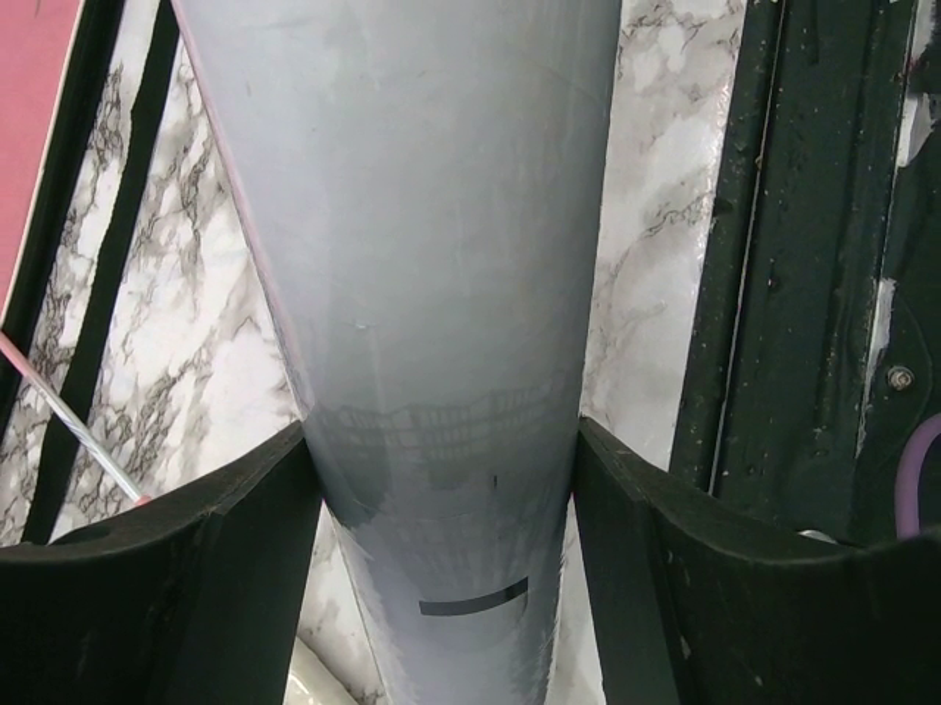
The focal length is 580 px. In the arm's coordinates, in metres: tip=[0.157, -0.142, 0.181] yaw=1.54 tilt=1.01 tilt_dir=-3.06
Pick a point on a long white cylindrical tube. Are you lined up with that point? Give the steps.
Long white cylindrical tube: pixel (413, 146)
Spot straight below the gripper: (449, 432)
Offset right in the image ≈ 0.015 m (as if seen from straight overhead; perspective puts the point's pixel left of the landing spot)
Offset up in the image ≈ 0.037 m
Image right, in the arm's axes = (cos(yaw), sin(yaw)) = (cos(1.54), sin(1.54)) = (0.031, 1.000)
Image up, in the arm's axes = (-sin(yaw), cos(yaw)) = (-1.000, 0.031)
Move = offset right × image right + offset up × image up = 0.015 × (0.031, 1.000) + 0.037 × (-1.000, 0.031) = (-0.037, 0.016) m
Target = tip + move = (0.157, -0.142) + (-0.037, 0.016) = (0.120, -0.126) m
Length of the move = √((-0.037)² + 0.016²) = 0.040 m
Lined up (within 0.02 m)? 0.040 ≥ 0.02, so no
